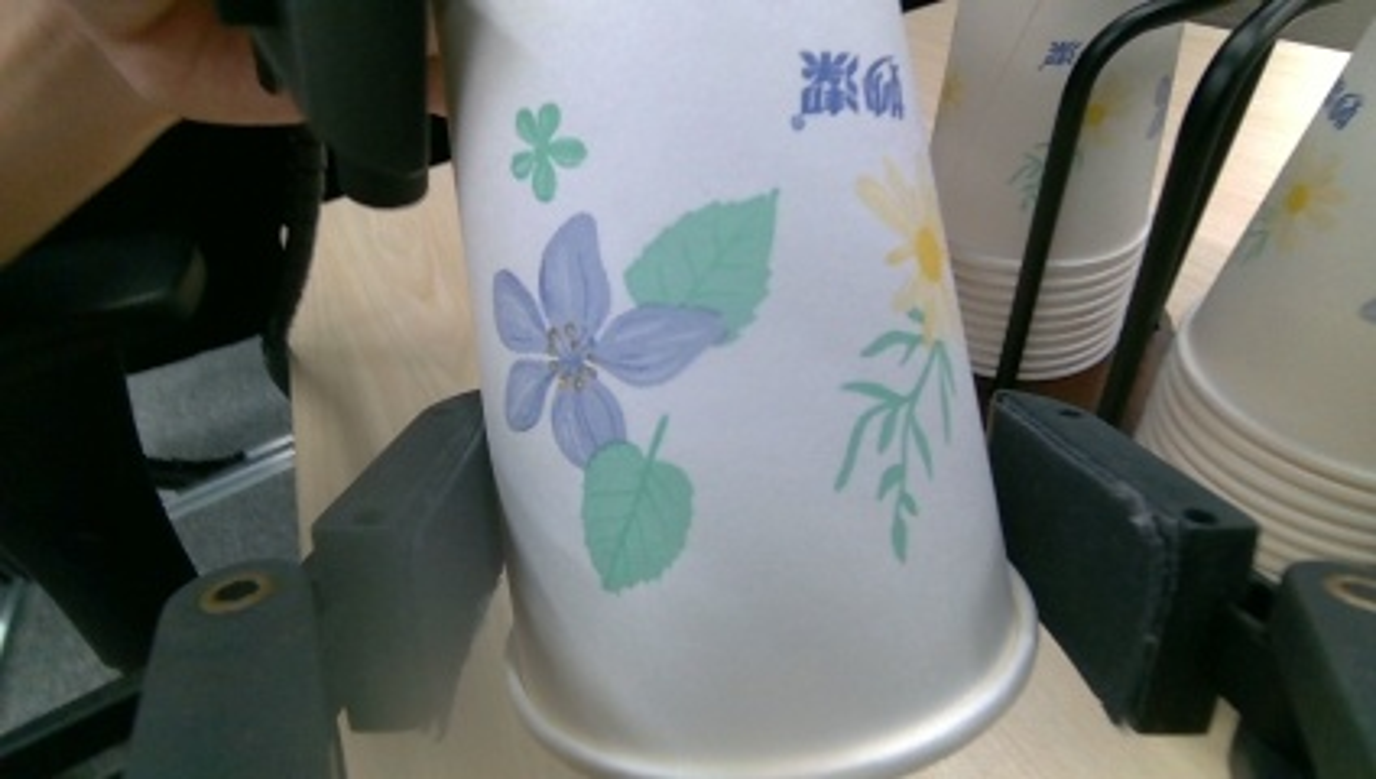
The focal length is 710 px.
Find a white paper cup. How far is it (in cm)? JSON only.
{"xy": [777, 621], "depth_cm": 6.8}
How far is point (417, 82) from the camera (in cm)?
6.9
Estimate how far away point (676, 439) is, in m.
0.068
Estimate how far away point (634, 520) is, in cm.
7.0
